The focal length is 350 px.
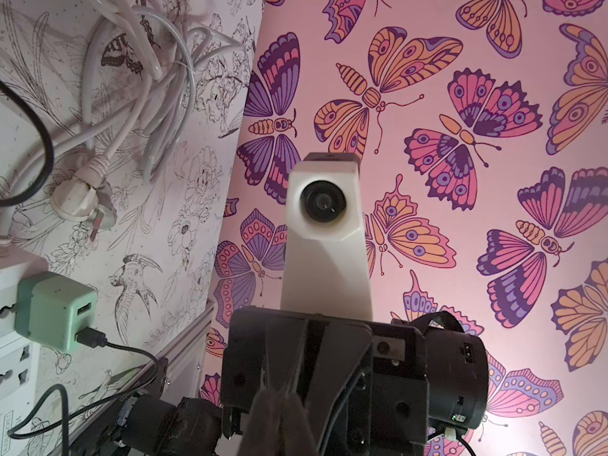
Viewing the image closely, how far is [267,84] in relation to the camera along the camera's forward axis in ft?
2.28

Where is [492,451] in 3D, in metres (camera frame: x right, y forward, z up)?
(0.376, 0.745, -0.422)

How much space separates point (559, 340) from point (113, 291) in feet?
2.54

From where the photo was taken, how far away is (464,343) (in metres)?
0.25

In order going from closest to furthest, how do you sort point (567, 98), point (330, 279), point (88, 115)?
point (330, 279)
point (88, 115)
point (567, 98)

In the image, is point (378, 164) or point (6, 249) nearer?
point (6, 249)

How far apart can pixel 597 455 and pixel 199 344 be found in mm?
801

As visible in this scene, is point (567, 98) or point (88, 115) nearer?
point (88, 115)

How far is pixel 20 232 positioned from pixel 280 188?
0.51 metres

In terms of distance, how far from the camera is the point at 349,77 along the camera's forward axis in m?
0.67

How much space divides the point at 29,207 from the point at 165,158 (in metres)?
0.17

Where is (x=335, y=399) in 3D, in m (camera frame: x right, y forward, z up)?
(0.010, 0.126, -0.057)

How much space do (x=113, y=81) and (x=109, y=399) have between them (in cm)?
35.6

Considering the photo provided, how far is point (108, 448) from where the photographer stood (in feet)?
1.45

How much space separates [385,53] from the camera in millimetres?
655

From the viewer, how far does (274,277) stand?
29.69 inches

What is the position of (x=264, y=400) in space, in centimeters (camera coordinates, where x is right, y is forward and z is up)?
(-1.1, 9.1, -4.2)

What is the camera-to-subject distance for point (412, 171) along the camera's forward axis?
68.1 cm

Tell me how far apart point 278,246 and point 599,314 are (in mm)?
606

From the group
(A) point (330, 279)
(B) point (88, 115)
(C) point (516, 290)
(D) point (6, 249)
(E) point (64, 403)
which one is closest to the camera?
(A) point (330, 279)

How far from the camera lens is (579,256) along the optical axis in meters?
0.67

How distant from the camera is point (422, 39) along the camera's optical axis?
0.64m

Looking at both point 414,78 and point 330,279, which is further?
point 414,78
